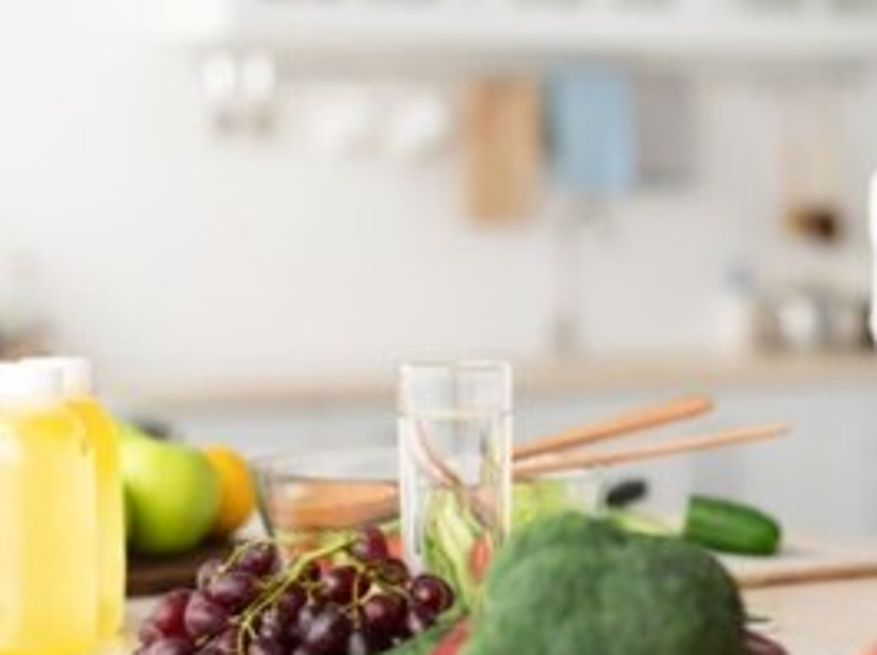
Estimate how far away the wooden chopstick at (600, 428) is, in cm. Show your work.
Edge pixels: (512, 455), (712, 402)
Real size ≈ 15.3 cm
Apparent size = √((712 − 512)² + (455 − 402)²) = 207 px
Focal length ≈ 2920 px
Distance from the camera = focal length × real size / apparent size = 2920 × 15.3 / 207 = 215.8 cm
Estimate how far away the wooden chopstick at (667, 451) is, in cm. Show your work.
Edge pixels: (514, 472), (788, 430)
Real size ≈ 20.6 cm
Apparent size = √((788 − 514)² + (472 − 430)²) = 277 px
Distance from the camera = focal length × real size / apparent size = 2920 × 20.6 / 277 = 217.2 cm
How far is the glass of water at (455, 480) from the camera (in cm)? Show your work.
Edge pixels: (464, 359), (464, 603)
Real size ≈ 14.9 cm
Apparent size = 603 − 359 = 244 px
Distance from the camera = focal length × real size / apparent size = 2920 × 14.9 / 244 = 178.3 cm
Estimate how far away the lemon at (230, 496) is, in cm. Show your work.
Edge pixels: (214, 444), (229, 537)
Real size ≈ 7.6 cm
Apparent size = √((229 − 214)² + (537 − 444)²) = 94 px
Distance from the camera = focal length × real size / apparent size = 2920 × 7.6 / 94 = 236.1 cm
